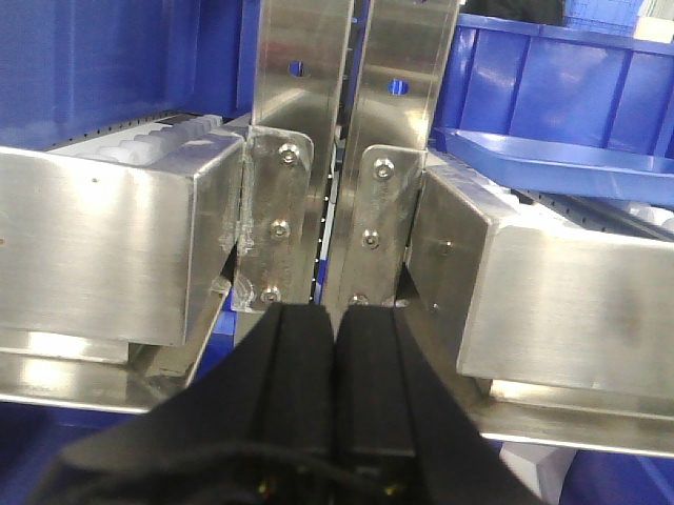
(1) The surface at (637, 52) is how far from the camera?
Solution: 71.7cm.
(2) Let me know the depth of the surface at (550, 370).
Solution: 21.7cm.
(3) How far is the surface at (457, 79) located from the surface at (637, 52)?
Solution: 24.6cm.
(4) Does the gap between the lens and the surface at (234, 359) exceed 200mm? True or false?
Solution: False.
